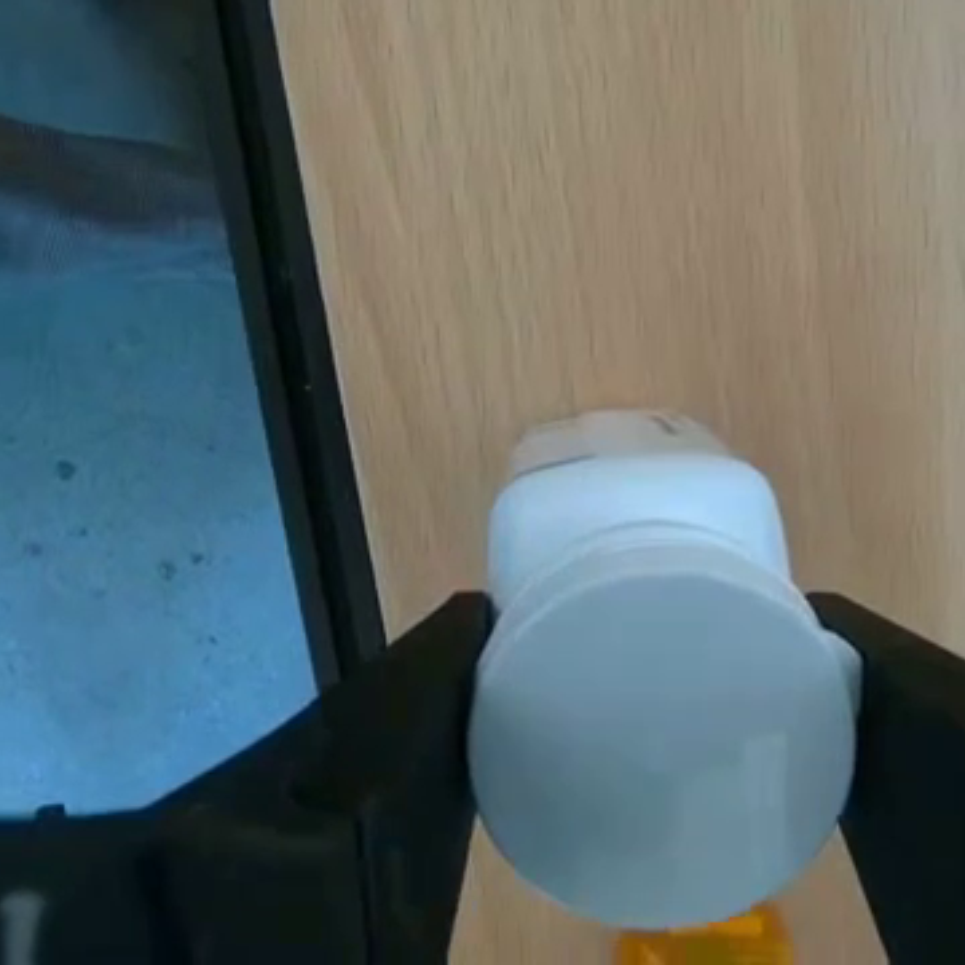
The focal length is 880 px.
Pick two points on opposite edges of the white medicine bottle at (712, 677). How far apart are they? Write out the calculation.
Physical size: about 3.8 cm
Edge pixels: (480, 654), (862, 692)
Apparent size = sqrt((862 - 480)^2 + (692 - 654)^2) = 384 px
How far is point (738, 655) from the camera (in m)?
0.08
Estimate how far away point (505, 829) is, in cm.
8.5
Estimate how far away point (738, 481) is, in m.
0.10
